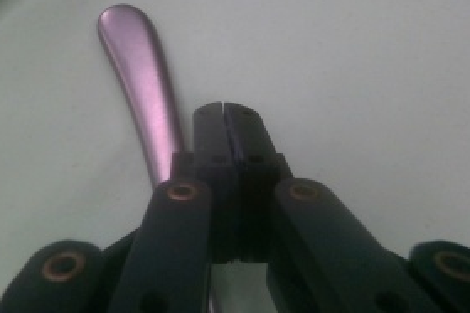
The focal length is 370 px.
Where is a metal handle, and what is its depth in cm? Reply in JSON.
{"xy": [137, 68], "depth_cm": 12.1}
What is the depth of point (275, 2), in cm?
13.5
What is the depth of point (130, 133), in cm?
11.6
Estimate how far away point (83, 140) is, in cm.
11.5
